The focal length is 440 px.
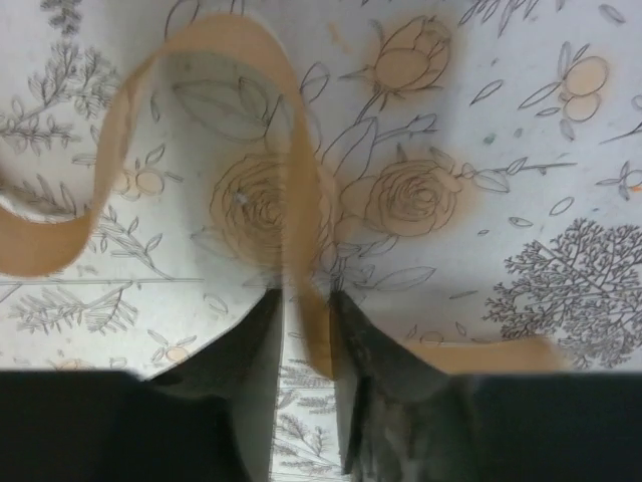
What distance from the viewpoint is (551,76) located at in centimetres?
11.0

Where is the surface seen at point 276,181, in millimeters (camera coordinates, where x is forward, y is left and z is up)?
(125, 13, 17)

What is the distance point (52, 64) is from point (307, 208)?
7.6 cm

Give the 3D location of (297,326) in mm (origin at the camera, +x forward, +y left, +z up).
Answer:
(158, 9, -31)

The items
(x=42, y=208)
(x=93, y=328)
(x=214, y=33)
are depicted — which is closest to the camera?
(x=214, y=33)

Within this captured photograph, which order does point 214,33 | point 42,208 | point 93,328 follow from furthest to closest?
point 93,328 > point 42,208 > point 214,33

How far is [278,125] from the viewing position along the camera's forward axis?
0.116 meters

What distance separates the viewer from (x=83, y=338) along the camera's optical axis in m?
0.162

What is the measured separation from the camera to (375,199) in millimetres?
129

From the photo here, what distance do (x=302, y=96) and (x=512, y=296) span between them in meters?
0.099

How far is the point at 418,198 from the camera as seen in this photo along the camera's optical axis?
0.424ft

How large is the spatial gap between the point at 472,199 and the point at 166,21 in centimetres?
9.5

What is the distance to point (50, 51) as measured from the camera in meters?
0.104

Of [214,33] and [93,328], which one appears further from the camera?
[93,328]

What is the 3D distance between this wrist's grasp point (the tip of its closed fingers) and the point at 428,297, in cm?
4.2

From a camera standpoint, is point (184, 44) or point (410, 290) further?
point (410, 290)

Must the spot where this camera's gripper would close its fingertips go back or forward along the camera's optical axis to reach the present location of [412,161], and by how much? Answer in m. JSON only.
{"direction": "back", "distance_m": 0.027}

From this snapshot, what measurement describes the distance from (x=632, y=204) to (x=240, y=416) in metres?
0.129

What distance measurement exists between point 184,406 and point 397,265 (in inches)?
4.30

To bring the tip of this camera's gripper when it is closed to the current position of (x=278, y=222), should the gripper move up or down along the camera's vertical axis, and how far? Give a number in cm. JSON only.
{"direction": "up", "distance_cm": 2.6}

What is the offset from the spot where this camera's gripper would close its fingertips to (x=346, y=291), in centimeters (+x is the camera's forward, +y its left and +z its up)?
(0.1, -1.4, 0.3)

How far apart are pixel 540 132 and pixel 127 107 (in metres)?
0.110

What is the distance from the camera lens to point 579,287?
0.492 ft

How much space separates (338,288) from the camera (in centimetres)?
14.9

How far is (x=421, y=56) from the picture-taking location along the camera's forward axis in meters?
0.107

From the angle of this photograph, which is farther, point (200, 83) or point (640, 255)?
point (640, 255)

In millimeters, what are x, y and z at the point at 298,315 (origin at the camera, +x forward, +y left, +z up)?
(155, 8, -27)
